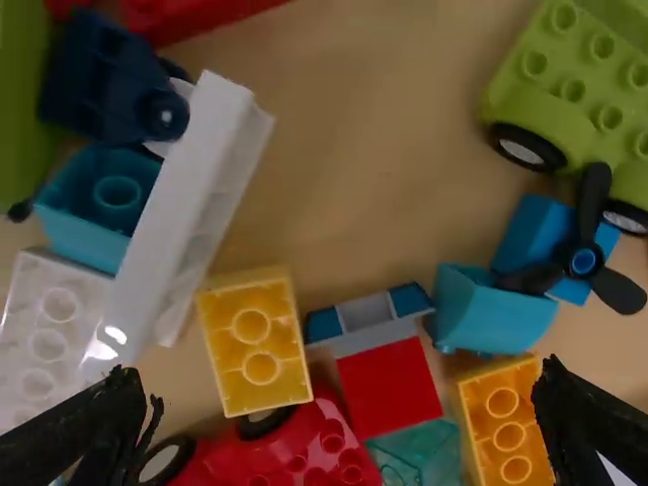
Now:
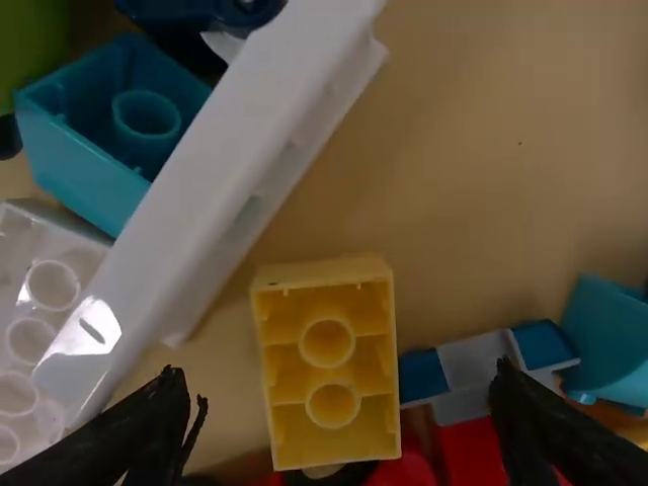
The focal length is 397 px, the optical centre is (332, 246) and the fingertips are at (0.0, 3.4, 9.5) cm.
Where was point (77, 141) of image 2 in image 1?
[77, 222]
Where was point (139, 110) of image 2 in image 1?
[112, 191]
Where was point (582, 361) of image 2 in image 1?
[438, 314]
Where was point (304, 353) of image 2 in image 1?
[236, 335]
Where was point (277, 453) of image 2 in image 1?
[226, 405]
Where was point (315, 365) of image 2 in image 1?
[245, 342]
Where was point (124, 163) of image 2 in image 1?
[110, 228]
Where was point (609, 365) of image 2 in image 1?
[451, 319]
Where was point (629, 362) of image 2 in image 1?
[458, 316]
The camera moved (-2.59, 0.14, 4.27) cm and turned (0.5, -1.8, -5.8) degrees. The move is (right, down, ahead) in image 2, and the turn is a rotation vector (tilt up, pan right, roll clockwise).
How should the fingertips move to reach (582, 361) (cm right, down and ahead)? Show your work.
Match in image 1: (438, 314)
Lens distortion: small
Without the rotation = (438, 314) rotated by (-0.5, 1.8, 5.8) degrees = (444, 329)
Parallax in x = 444 - 582 = -138 px
Pixels from centre = 444 - 332 = 112 px
Depth = (focal length * move right - pixels from centre * move ahead) / parallax = (397 * (-2.59) - 112 * 4.27) / (-138) = (-1028.23 - 478.24) / (-138) = -1506.47 / (-138) = 10.9 cm
Right of the camera = (x - centre x) * depth / focal length = (582 - 332) * 10.9 / 397 = 6.9 cm
Down from the camera = (y - centre y) * depth / focal length = (361 - 246) * 10.9 / 397 = 3.2 cm
From the fingertips = (right, down, depth) - fingertips = (6.9, 3.2, 10.9) - (0.0, 3.4, 9.5) = (6.9, -0.2, 1.4) cm
Would closing now pinch that exact spot? no
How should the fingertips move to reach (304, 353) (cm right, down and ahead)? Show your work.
Match in image 1: (236, 335)
Lens distortion: small
Without the rotation = (236, 335) rotated by (-0.5, 1.8, 5.8) degrees = (240, 328)
Parallax in x = 240 - 304 = -64 px
Pixels from centre = 240 - 332 = -92 px
Depth = (focal length * move right - pixels from centre * move ahead) / parallax = (397 * (-2.59) - (-92) * 4.27) / (-64) = (-1028.23 - (-392.84)) / (-64) = -635.39 / (-64) = 9.9 cm
Right of the camera = (x - centre x) * depth / focal length = (304 - 332) * 9.9 / 397 = -0.7 cm
Down from the camera = (y - centre y) * depth / focal length = (353 - 246) * 9.9 / 397 = 2.7 cm
From the fingertips = (right, down, depth) - fingertips = (-0.7, 2.7, 9.9) - (0.0, 3.4, 9.5) = (-0.7, -0.7, 0.4) cm
Would closing now pinch that exact spot? maybe
